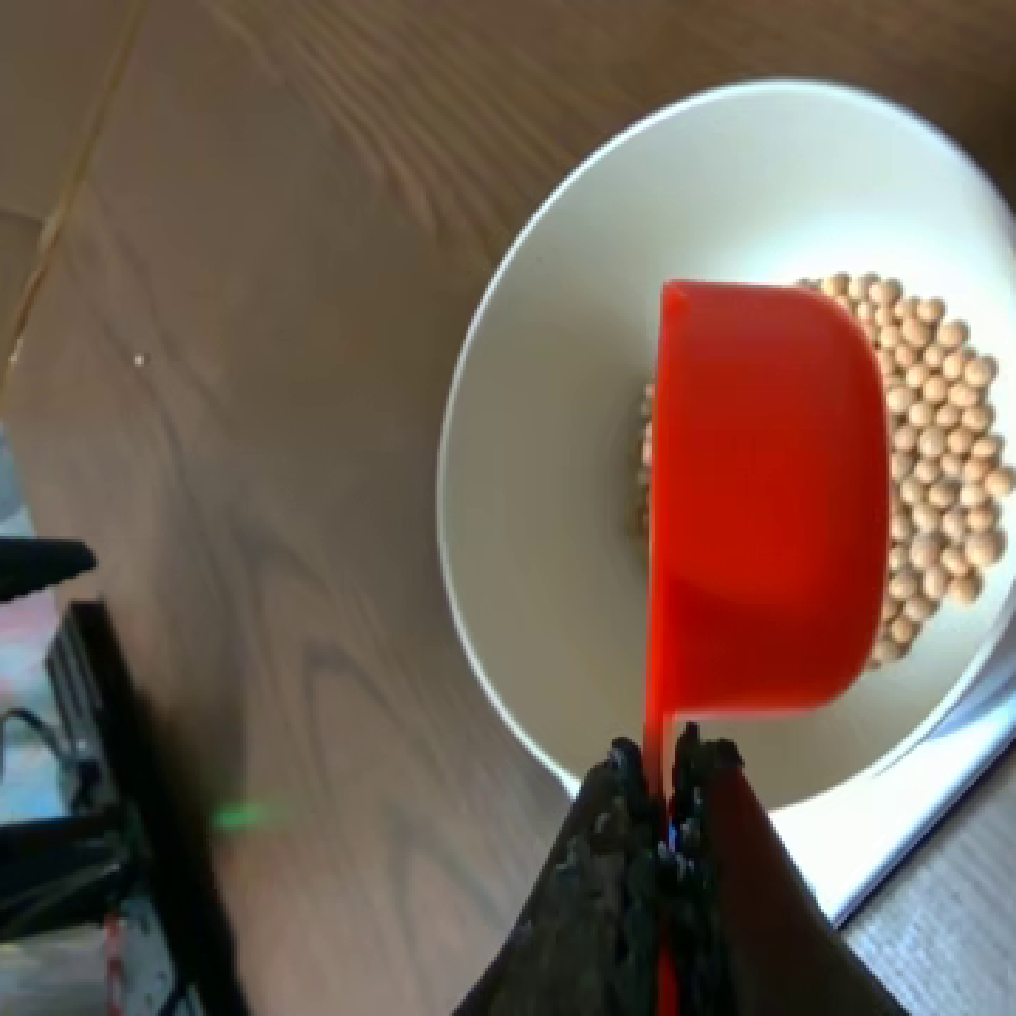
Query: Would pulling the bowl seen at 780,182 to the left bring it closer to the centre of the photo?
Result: yes
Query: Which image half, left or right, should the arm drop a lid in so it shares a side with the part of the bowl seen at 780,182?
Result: right
